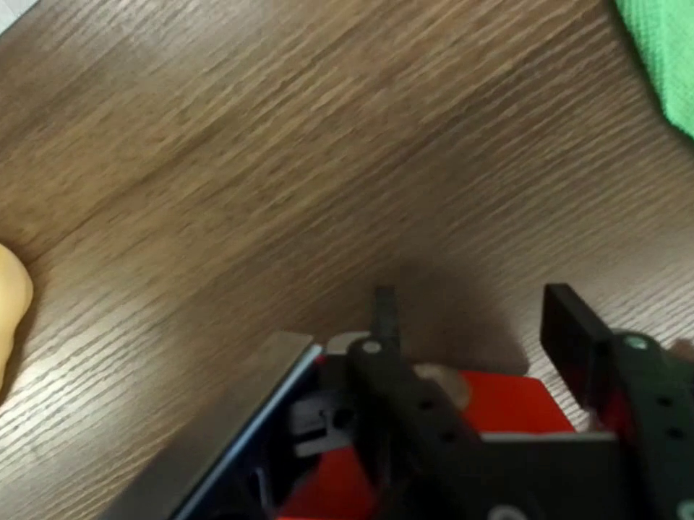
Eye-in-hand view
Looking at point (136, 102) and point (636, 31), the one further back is point (136, 102).
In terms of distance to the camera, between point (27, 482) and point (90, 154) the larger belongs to point (27, 482).
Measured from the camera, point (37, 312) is 0.220 meters away.
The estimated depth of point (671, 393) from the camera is 0.095 meters.
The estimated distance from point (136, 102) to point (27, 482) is 0.182 meters.
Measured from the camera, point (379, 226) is 0.200 meters away.
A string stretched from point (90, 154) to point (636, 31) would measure 0.188 meters.
